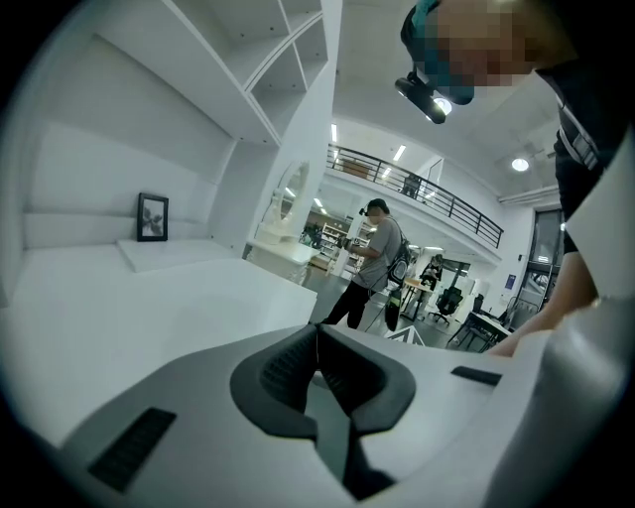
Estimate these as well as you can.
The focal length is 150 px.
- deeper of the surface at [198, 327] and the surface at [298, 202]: the surface at [298, 202]
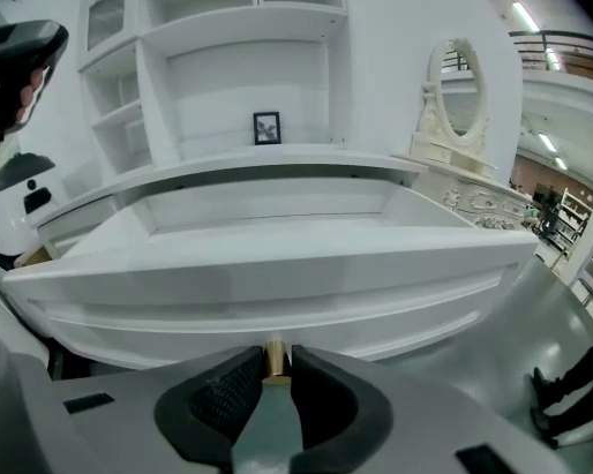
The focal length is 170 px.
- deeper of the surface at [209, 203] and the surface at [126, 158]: the surface at [126, 158]
